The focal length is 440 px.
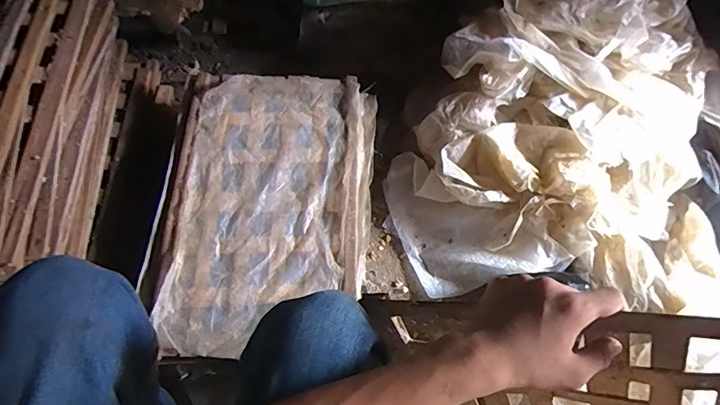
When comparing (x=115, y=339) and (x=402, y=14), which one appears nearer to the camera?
(x=115, y=339)

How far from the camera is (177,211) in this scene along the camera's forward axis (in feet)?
2.571

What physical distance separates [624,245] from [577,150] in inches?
8.23

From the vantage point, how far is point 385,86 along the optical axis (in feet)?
3.560

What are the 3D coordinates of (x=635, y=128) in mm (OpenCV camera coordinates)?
(560, -151, 894)

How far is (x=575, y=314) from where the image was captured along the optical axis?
1.086ft

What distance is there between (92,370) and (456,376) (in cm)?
30.4

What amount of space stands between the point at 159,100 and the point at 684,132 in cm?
119.4

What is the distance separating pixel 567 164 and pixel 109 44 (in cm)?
94.9

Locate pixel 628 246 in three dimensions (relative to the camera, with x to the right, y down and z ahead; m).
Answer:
(0.523, 0.085, 0.856)

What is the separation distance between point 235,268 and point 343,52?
0.618m

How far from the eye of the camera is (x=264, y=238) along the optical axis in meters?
0.777

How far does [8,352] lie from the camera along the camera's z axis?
0.362 meters

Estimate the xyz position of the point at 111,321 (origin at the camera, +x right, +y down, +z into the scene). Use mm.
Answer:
(-228, 109, 403)

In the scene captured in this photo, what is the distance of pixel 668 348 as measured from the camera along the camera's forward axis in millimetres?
359

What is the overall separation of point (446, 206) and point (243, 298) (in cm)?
47.7

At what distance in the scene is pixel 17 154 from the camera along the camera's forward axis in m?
0.613

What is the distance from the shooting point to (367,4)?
41.34 inches

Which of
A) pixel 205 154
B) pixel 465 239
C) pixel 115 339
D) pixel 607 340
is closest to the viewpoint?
pixel 607 340

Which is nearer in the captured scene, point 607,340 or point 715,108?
point 607,340

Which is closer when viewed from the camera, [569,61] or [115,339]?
[115,339]

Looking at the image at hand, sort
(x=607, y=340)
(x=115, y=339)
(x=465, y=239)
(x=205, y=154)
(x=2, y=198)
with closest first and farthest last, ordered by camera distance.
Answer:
(x=607, y=340), (x=115, y=339), (x=2, y=198), (x=205, y=154), (x=465, y=239)

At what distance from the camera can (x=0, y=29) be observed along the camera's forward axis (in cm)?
69.8
